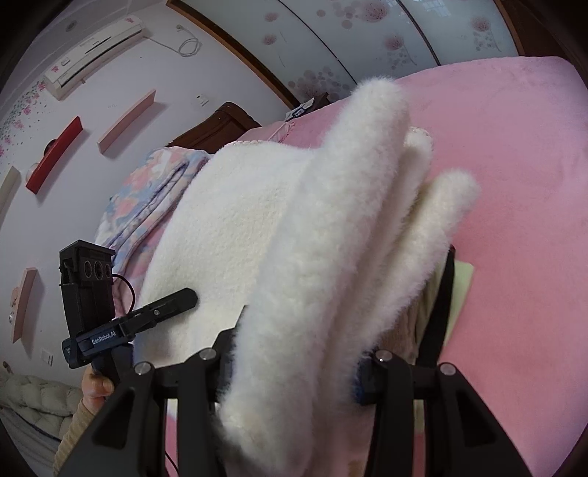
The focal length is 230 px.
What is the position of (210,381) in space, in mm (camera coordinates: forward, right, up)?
(65, -29, -45)

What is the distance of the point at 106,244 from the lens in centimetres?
48.6

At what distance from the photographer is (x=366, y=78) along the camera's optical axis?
49.75 inches

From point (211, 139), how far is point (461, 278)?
4.741ft

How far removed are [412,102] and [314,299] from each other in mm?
777

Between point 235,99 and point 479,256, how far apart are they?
1839mm

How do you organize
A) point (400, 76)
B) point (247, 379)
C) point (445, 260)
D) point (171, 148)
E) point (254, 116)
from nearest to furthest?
point (247, 379), point (445, 260), point (171, 148), point (400, 76), point (254, 116)

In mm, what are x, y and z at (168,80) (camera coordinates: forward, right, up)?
(1050, -891, 1220)

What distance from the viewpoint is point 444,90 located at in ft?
1.477

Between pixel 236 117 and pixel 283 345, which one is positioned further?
pixel 236 117

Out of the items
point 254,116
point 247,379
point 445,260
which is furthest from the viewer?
point 254,116

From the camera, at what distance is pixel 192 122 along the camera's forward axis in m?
1.233

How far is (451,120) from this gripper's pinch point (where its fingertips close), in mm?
584

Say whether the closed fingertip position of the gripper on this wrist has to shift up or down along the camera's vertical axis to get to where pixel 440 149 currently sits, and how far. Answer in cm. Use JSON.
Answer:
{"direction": "up", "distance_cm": 25.6}

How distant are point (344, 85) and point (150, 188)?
1650 mm

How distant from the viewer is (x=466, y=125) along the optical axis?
0.338 meters

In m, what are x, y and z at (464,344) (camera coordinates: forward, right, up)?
(0.190, 0.198, -0.108)

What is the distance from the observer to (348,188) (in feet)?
0.224

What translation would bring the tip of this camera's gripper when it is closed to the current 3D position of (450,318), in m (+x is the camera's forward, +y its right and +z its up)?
(0.082, 0.183, -0.041)

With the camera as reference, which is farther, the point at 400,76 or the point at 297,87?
the point at 297,87

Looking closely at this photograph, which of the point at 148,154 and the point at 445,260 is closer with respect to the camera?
the point at 445,260

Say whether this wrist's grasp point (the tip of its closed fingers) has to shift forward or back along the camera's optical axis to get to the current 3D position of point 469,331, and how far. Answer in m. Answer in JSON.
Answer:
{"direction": "forward", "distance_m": 0.064}

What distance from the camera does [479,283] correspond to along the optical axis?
21.2cm

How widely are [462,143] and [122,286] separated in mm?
941

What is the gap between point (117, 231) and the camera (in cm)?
51.6

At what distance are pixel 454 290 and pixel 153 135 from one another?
159.0 centimetres

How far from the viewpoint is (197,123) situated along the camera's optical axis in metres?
1.255
